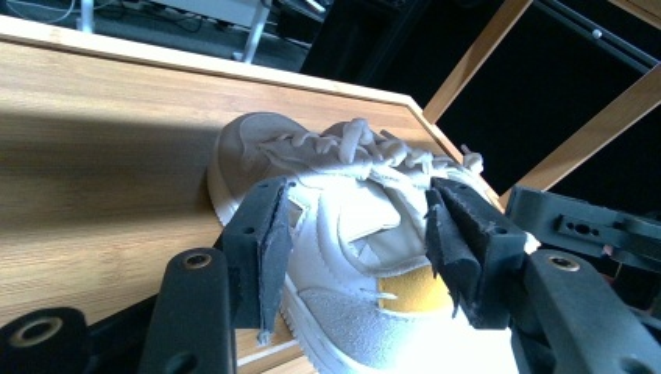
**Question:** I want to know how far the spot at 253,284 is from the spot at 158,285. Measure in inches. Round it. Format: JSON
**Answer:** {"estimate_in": 3}

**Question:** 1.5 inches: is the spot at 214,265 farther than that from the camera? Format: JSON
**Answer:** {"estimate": true}

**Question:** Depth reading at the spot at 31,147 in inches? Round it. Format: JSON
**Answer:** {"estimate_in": 6}

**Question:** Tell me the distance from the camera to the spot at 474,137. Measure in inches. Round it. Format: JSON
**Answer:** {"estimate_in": 48}

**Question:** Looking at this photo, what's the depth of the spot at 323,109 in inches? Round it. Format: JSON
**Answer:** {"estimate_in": 12}

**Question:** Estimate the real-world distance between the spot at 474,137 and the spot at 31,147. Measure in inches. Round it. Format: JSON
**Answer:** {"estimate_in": 50}

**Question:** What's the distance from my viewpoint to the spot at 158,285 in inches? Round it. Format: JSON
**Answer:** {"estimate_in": 6}

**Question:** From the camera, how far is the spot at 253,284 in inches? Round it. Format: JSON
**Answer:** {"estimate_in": 3}

